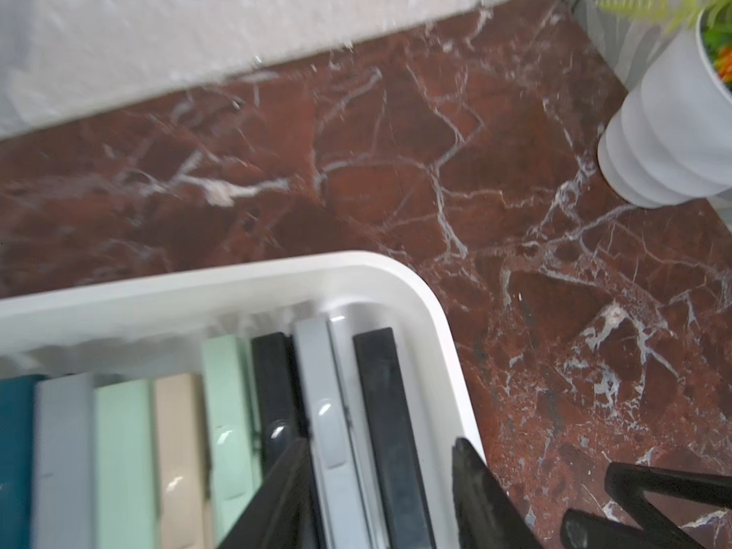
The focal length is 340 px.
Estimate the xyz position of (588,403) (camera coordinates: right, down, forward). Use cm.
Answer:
(17.7, 9.5, 26.1)

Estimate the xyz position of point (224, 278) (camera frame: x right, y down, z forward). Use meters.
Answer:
(-0.075, 0.002, 0.182)

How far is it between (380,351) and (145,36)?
29.8 centimetres

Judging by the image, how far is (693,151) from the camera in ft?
0.783

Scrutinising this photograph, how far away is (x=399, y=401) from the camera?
0.675 feet

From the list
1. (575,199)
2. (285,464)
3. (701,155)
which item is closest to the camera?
(285,464)

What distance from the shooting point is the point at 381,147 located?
0.988 ft

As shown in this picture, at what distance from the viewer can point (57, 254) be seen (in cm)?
24.4

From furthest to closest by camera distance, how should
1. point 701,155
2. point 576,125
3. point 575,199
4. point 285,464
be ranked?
point 576,125 > point 575,199 > point 701,155 > point 285,464

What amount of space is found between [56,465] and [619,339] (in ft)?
1.278

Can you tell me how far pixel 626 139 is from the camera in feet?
0.928

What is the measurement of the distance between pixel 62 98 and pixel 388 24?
0.297 meters

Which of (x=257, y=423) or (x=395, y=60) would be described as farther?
(x=395, y=60)

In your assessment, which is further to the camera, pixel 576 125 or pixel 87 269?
pixel 576 125

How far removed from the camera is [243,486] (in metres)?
0.189

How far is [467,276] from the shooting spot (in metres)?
0.277

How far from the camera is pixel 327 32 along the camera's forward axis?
328mm

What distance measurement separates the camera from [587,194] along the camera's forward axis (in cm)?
31.5

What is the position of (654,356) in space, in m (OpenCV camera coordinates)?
(0.247, 0.066, 0.278)

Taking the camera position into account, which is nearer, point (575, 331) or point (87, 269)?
point (87, 269)

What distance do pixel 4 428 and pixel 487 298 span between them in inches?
12.04

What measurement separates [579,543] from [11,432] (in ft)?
0.899

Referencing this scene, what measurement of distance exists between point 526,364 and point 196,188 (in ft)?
0.957
